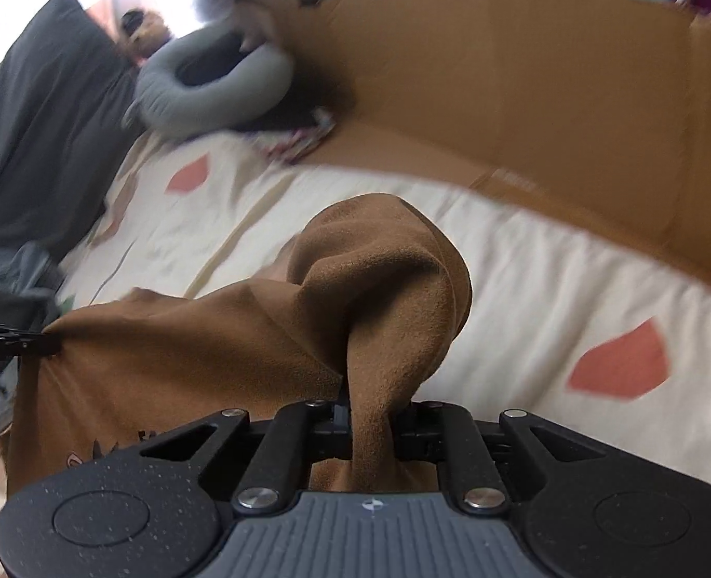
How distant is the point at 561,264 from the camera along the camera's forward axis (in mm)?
277

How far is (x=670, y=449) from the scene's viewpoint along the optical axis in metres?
0.160

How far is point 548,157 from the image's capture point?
0.341 meters

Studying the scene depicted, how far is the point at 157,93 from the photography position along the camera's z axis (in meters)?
0.509

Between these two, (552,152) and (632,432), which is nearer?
(632,432)

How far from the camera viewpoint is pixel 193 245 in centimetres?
45.0

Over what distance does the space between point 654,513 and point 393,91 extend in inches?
21.80

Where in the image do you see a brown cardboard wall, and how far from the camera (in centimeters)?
(535, 72), 29.0 centimeters

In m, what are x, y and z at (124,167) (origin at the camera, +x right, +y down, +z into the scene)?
(-0.425, -0.222, 0.594)

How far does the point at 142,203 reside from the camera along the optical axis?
0.527 m

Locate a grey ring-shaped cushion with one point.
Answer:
(213, 93)

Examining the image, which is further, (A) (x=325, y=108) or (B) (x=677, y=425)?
(A) (x=325, y=108)

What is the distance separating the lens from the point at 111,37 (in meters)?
0.537

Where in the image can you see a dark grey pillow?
(31, 124)

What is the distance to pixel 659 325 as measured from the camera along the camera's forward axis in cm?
21.1

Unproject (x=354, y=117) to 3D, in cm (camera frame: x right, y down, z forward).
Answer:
(-0.4, -29.5, 62.1)

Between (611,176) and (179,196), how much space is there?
52.4cm

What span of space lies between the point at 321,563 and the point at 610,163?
0.360 meters

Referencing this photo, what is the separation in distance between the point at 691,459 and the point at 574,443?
0.602 feet
